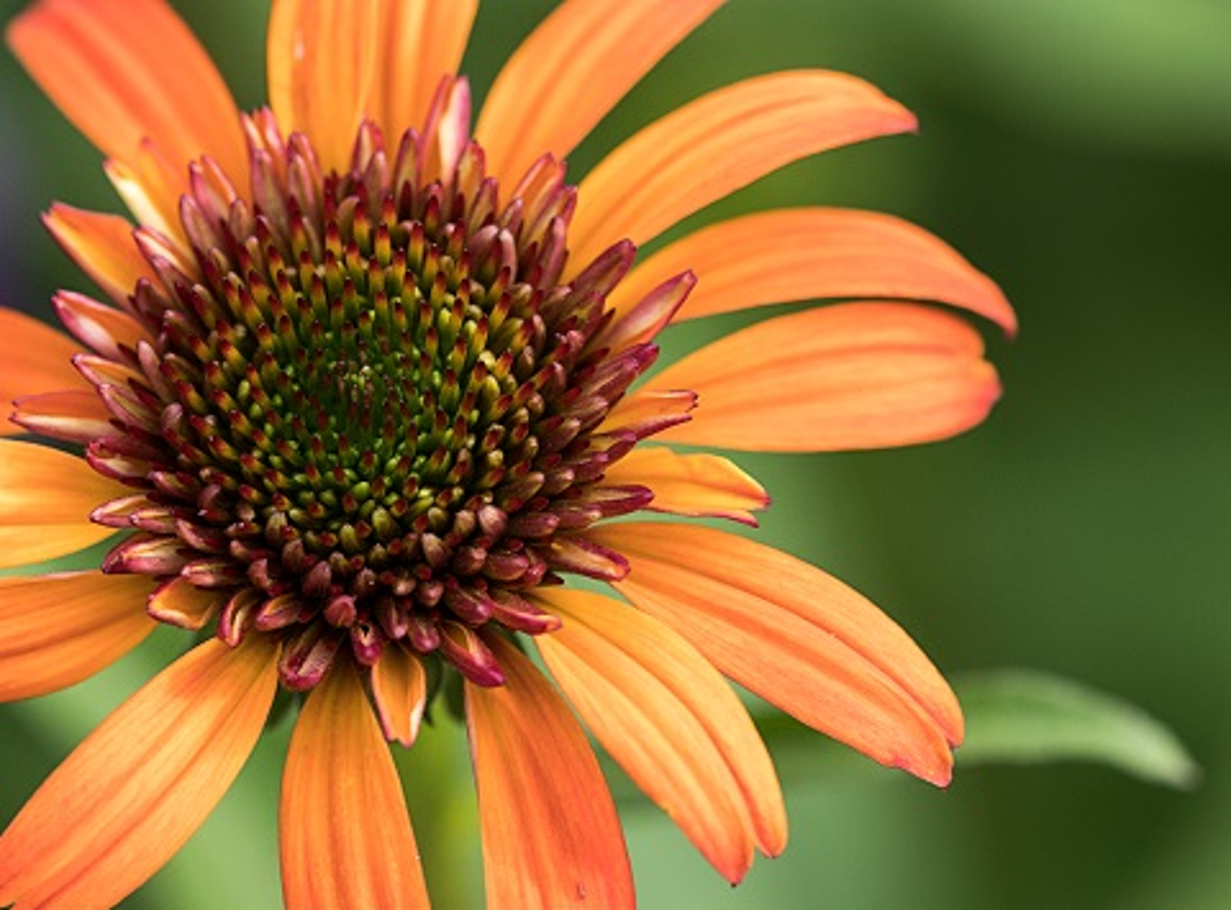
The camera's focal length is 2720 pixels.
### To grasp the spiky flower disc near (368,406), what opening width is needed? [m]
Approximately 0.036 metres.

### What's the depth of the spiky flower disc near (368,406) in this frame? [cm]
Approximately 16.4 centimetres.

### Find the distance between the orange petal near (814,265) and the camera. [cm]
Approximately 16.9 centimetres.

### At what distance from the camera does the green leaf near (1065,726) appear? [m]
Approximately 0.174 metres.

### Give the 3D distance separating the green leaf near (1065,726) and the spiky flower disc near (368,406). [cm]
Approximately 4.9 centimetres.

